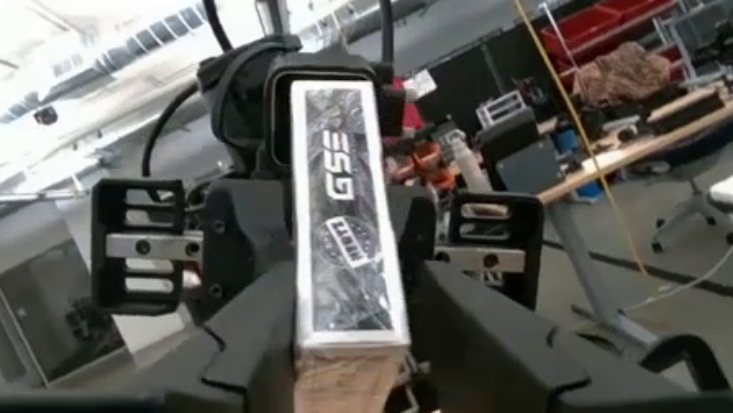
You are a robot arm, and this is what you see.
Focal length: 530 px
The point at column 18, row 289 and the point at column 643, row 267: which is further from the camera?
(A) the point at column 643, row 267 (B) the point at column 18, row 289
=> B
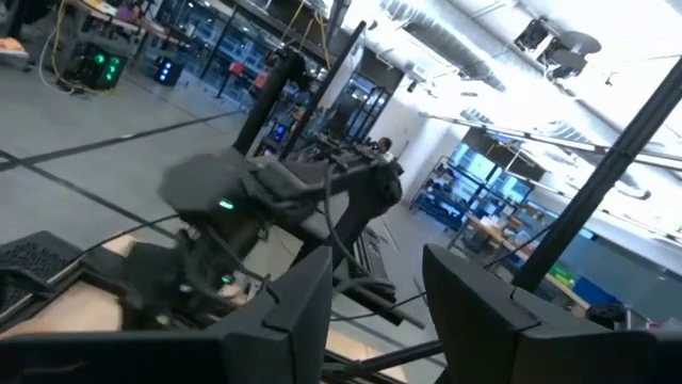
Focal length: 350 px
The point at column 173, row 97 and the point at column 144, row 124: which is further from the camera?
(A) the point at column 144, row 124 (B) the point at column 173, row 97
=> B
